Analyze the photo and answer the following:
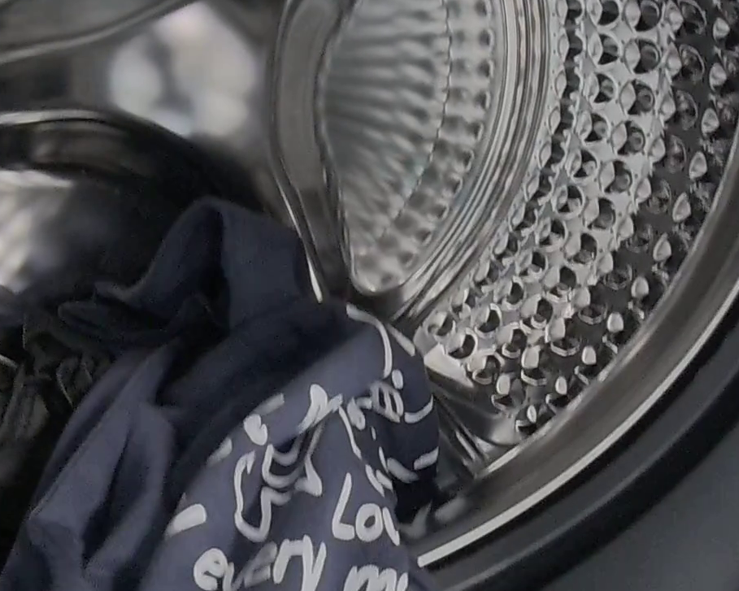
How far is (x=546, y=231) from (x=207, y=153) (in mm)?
239

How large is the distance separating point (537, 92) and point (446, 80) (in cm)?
7.4

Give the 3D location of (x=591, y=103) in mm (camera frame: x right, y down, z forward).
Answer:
(157, -139, 290)

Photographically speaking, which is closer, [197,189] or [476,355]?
[197,189]

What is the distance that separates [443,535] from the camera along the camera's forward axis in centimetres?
14.7

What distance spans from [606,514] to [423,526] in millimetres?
70

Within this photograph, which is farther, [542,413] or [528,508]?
[542,413]

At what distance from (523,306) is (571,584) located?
0.223 metres

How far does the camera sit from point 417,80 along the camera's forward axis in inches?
11.35

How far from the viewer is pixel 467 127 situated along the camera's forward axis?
34.3 cm

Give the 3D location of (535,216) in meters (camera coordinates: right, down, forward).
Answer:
(0.127, -0.063, 0.332)

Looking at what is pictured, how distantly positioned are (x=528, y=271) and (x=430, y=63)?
0.160m

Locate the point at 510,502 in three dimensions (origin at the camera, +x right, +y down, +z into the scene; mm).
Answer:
(58, 76, 150)

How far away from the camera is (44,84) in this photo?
0.169 m

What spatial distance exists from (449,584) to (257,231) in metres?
0.155

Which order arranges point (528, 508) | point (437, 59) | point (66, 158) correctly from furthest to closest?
point (437, 59), point (66, 158), point (528, 508)

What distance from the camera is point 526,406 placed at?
28.7 cm

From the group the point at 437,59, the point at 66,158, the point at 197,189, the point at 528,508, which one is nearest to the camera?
the point at 528,508

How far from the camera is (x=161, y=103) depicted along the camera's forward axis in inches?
7.98

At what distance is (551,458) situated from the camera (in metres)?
0.158

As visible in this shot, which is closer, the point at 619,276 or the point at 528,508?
the point at 528,508

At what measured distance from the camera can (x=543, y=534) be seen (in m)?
0.135

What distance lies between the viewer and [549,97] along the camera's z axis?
1.036ft
